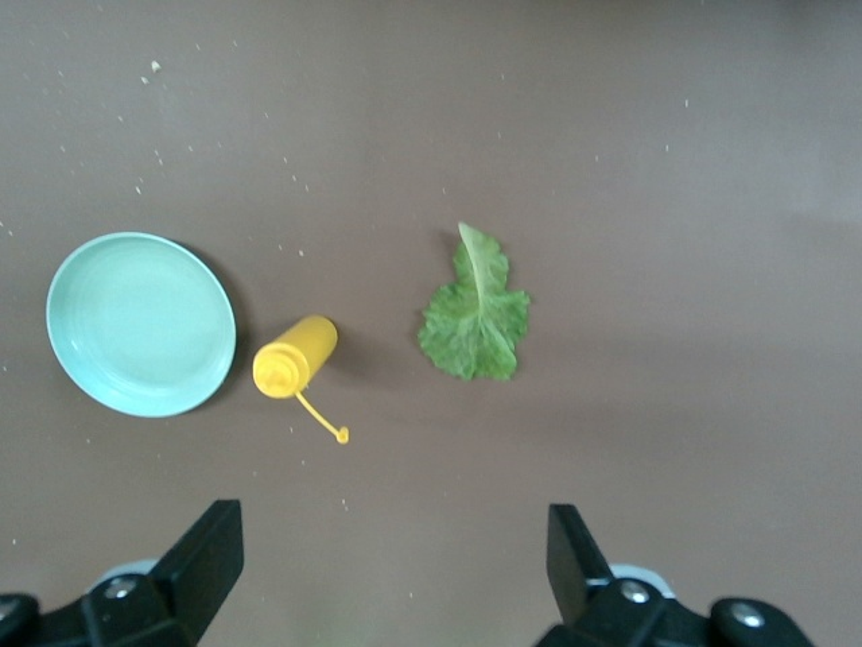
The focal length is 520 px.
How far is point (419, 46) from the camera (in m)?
0.510
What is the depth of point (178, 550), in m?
0.121
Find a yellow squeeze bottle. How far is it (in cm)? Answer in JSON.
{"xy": [296, 357], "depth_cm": 43.5}
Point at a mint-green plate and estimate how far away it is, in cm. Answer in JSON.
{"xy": [140, 324], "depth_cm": 56.6}
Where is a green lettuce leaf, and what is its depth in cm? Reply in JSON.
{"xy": [474, 317], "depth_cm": 54.7}
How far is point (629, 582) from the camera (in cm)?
10.6
